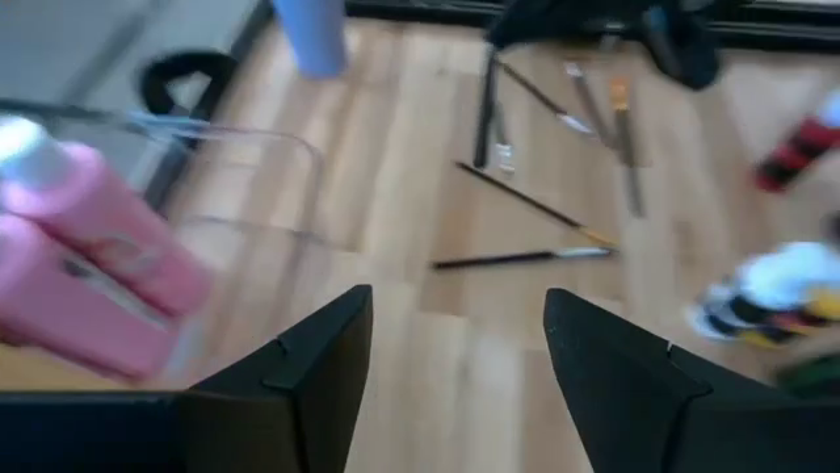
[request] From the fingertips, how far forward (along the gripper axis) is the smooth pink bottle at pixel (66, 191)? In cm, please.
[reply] 11.3 centimeters
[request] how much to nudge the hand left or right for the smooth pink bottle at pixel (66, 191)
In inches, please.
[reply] 7.6 inches left
